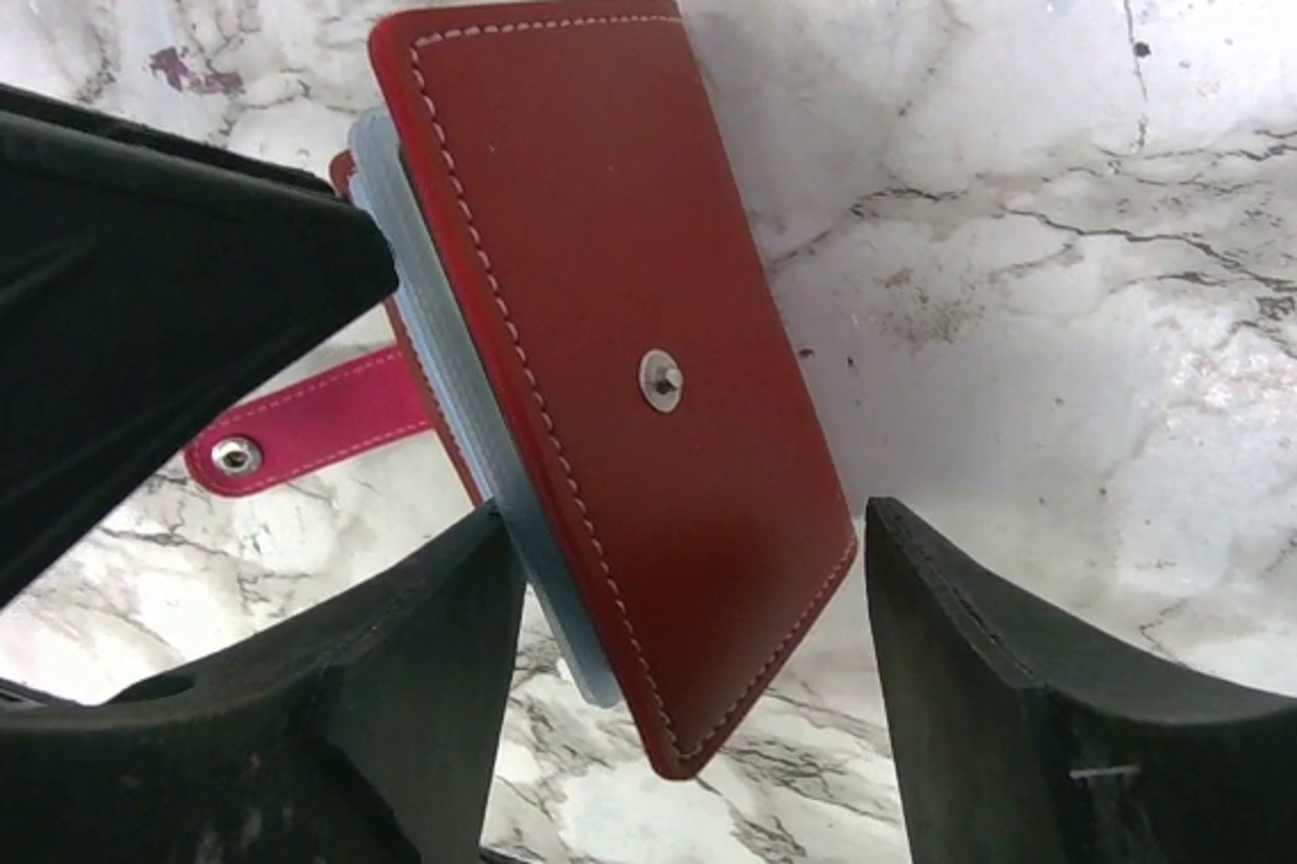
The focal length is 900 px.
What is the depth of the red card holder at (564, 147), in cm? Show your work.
True size: about 10.5 cm
Opposite edges: (514, 6), (752, 700)
Size in pixels = sqrt((752 - 514)^2 + (700 - 6)^2) = 734 px
Distance from the camera = focal length * true size / size in pixels = 900 * 10.5 / 734 = 12.9 cm
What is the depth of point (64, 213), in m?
0.090
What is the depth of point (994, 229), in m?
0.157
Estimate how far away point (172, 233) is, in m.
0.098
